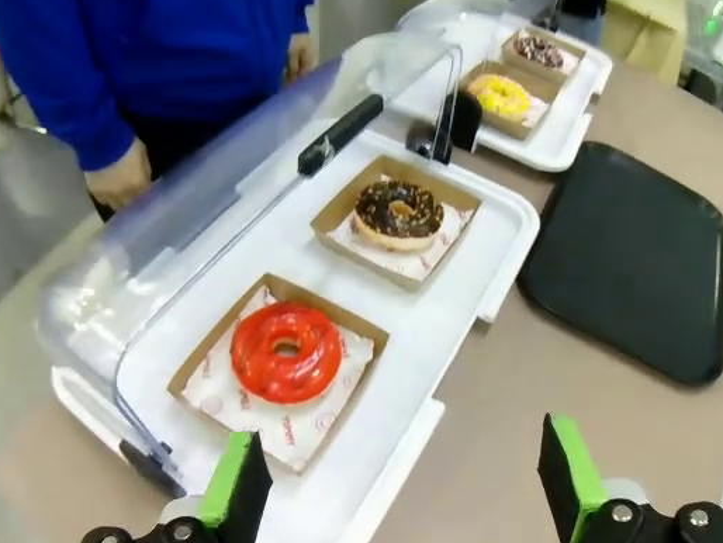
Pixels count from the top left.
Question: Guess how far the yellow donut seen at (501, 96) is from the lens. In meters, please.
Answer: 0.686

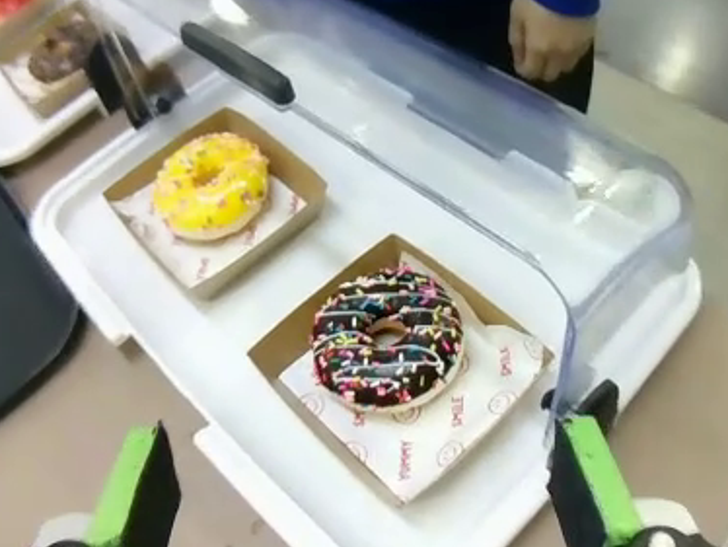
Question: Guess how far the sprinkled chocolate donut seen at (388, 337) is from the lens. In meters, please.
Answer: 0.424

